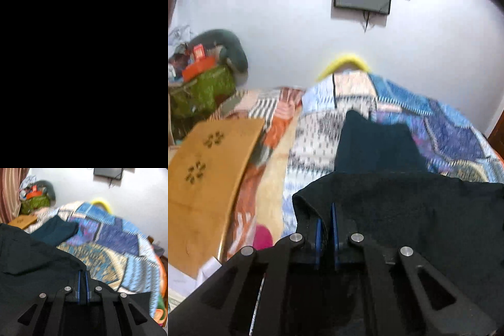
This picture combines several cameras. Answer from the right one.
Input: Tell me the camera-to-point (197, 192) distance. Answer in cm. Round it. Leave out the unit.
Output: 28
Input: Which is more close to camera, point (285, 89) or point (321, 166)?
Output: point (321, 166)
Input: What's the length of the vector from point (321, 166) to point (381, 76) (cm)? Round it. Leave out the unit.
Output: 118
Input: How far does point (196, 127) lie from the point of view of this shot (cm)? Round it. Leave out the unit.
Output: 42
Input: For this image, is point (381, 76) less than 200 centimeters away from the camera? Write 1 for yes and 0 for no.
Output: 1
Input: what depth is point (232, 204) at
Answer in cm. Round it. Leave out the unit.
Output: 29
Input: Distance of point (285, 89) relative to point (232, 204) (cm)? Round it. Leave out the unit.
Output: 59
